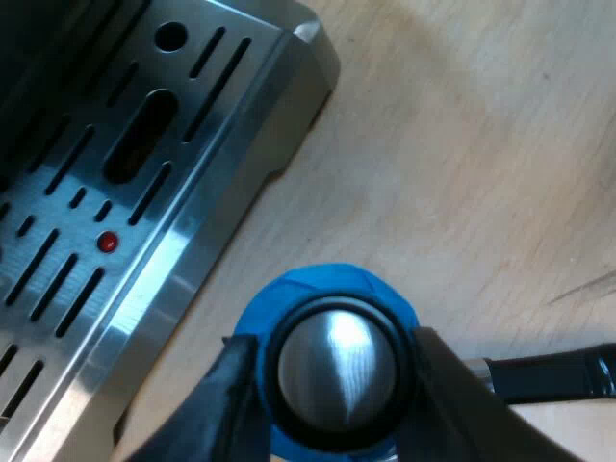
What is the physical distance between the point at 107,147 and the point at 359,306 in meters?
0.240

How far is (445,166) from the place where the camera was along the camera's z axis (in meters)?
0.334

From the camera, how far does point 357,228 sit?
1.077 feet

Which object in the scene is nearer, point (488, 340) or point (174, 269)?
point (174, 269)

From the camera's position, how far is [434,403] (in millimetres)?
94

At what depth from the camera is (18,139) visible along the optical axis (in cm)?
30.2

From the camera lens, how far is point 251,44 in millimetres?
303

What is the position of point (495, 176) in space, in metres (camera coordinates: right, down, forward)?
(0.100, -0.039, 0.328)

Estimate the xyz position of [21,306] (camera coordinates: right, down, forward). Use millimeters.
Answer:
(-137, 28, 275)

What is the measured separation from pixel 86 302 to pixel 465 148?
0.218 m

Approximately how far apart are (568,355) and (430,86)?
0.172 meters

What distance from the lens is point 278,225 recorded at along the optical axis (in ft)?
1.095

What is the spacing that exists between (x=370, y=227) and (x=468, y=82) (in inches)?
4.22

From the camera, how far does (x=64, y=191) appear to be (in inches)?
11.44

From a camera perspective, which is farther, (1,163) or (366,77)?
(366,77)

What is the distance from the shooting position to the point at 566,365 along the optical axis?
0.881 ft

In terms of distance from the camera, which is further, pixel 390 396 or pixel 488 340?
pixel 488 340

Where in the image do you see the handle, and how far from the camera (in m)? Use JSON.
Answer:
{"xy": [549, 373], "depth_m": 0.267}

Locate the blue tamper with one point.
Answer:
(332, 288)
